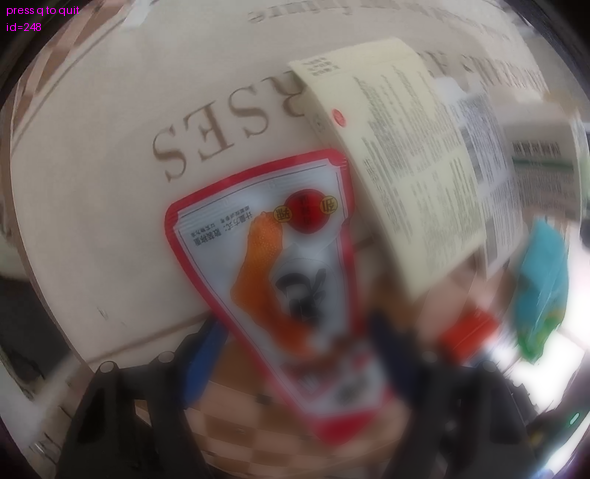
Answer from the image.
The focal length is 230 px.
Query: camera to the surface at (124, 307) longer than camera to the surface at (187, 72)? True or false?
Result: True.
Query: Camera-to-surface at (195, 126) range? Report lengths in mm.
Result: About 157 millimeters.
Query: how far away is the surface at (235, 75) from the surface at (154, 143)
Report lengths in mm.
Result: About 94 millimeters.
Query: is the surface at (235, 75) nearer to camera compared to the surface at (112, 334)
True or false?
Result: True.
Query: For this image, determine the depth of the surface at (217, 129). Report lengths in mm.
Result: About 161 millimeters.
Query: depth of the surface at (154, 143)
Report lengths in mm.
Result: About 155 millimeters.
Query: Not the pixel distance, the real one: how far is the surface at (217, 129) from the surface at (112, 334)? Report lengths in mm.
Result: About 267 millimeters.
